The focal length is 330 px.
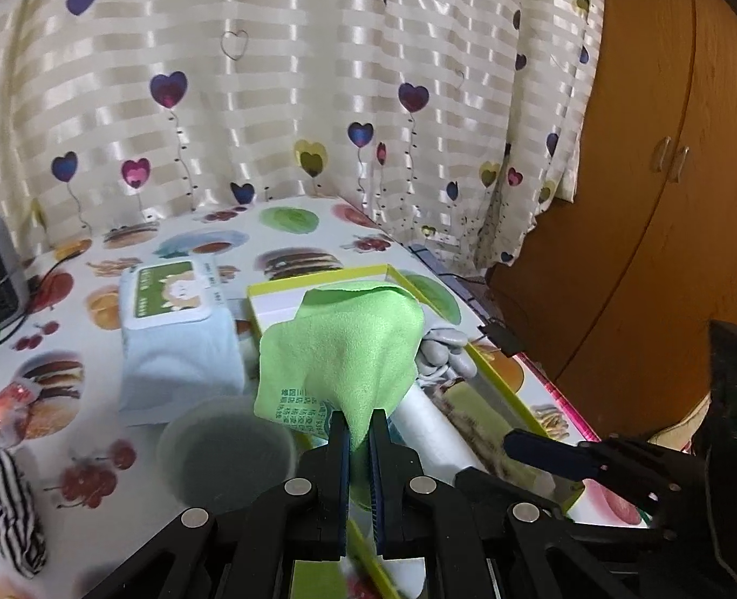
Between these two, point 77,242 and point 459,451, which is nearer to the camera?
point 459,451

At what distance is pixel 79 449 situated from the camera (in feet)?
0.50

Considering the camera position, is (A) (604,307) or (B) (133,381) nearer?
(B) (133,381)

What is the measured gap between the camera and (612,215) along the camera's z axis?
686 mm

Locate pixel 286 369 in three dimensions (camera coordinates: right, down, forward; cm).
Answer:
(-3.3, 2.8, 12.9)

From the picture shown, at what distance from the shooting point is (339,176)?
59.1 centimetres

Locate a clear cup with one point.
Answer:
(226, 454)

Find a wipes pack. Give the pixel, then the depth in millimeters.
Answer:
(172,313), 188 millimeters

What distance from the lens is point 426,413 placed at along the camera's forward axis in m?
0.16

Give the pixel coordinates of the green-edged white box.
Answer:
[323, 281]

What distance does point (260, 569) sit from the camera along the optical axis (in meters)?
0.04

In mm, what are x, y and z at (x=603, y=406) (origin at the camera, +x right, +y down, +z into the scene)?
(709, 294, 776)

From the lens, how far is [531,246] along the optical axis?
91.2 centimetres

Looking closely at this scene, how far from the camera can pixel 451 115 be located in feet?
2.07

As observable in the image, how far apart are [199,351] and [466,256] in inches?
32.62

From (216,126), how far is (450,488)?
56.2cm

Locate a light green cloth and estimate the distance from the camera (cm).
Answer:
(339, 340), 12.5 cm

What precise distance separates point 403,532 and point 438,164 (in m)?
0.74

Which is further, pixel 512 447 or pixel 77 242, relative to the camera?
pixel 77 242

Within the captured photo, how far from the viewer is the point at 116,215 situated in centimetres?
40.5

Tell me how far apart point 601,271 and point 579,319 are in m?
0.16
